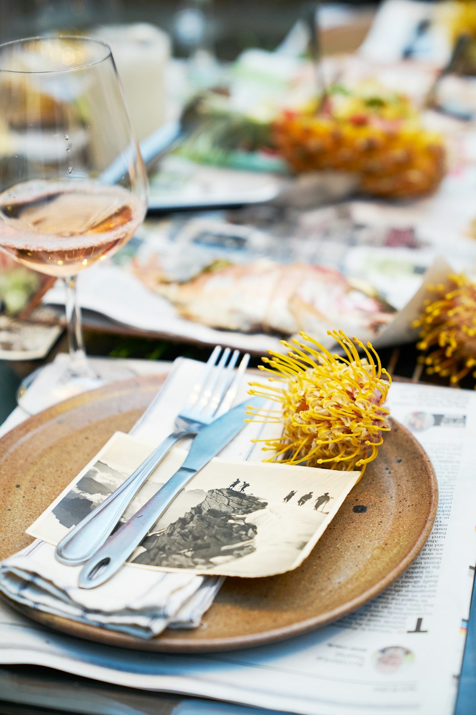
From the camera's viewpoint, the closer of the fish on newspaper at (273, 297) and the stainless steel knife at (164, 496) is the stainless steel knife.
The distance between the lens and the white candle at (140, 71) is 112 centimetres.
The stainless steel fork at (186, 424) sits 63 centimetres from the camera.
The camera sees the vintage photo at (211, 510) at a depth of 56 centimetres.
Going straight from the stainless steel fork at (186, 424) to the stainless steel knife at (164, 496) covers 8 centimetres.
